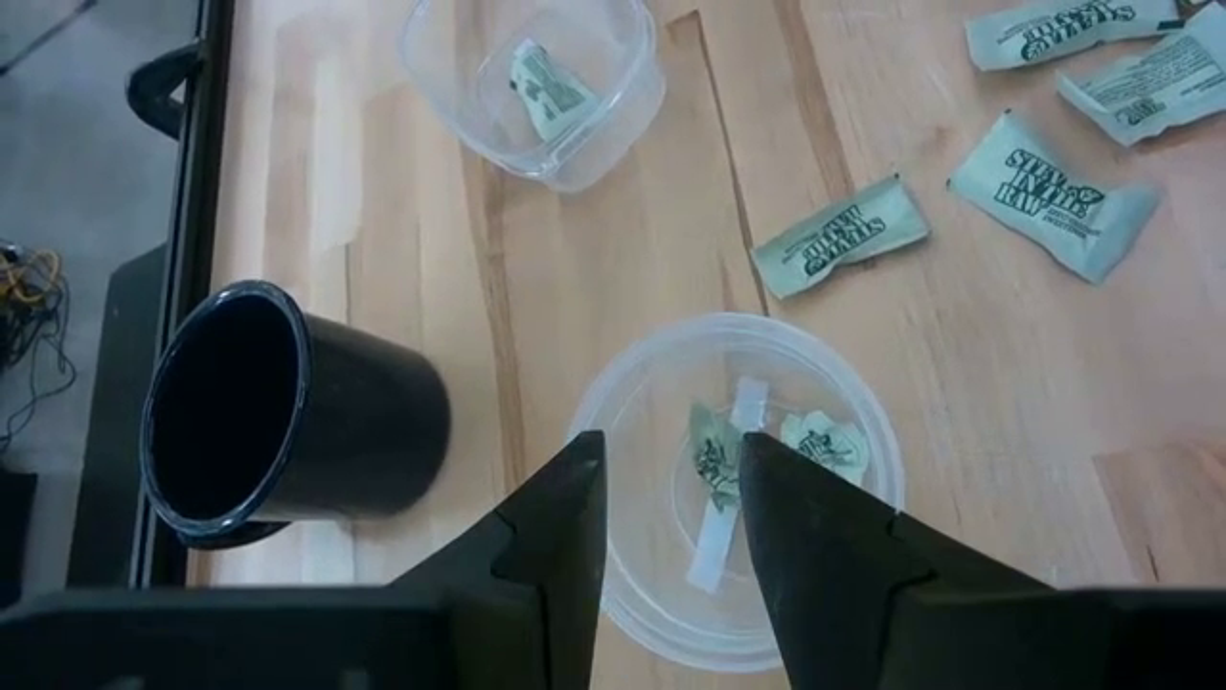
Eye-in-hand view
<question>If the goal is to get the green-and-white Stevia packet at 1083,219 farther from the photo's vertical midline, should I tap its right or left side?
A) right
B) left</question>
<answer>B)</answer>
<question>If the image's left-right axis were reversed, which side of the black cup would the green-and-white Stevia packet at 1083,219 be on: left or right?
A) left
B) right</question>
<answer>A)</answer>
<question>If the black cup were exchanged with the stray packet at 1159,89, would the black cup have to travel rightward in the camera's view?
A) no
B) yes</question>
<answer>B)</answer>
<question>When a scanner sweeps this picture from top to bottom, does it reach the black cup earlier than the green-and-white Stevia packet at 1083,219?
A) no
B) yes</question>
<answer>A)</answer>
